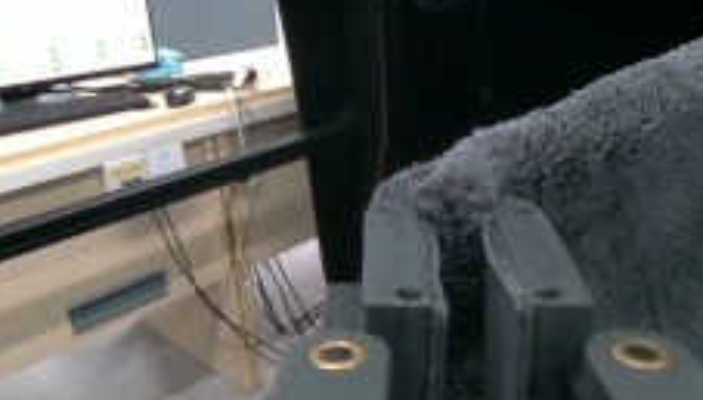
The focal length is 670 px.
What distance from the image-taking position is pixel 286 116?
158.3cm

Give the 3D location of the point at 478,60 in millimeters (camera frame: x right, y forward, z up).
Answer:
(249, 1307, 272)

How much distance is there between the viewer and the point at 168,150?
1386 mm

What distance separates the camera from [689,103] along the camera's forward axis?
161mm

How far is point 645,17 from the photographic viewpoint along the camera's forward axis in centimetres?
104.1

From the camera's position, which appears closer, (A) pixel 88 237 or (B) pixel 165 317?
(A) pixel 88 237

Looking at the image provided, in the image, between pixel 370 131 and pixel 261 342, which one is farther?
pixel 261 342

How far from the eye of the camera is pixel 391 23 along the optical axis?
1263mm

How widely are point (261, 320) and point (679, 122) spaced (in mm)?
1574

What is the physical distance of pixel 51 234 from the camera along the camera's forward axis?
951 millimetres

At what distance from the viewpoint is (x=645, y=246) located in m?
0.160

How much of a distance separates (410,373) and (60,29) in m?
1.614

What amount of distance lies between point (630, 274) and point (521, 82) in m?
1.154

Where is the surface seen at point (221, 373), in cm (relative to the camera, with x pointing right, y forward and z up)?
(-33.6, 175.9, -45.2)

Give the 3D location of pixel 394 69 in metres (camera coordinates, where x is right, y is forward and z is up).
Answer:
(0.085, 1.290, 0.248)

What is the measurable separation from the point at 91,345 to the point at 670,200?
201.0 cm

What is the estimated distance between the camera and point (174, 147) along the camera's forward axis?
139.5cm

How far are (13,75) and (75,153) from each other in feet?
1.200

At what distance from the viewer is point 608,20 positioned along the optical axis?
108.8 cm

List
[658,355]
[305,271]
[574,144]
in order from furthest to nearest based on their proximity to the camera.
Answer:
[305,271] > [574,144] > [658,355]

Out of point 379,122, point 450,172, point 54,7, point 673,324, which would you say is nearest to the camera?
point 450,172

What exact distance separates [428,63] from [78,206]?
2.323 ft

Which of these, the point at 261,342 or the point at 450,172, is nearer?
the point at 450,172
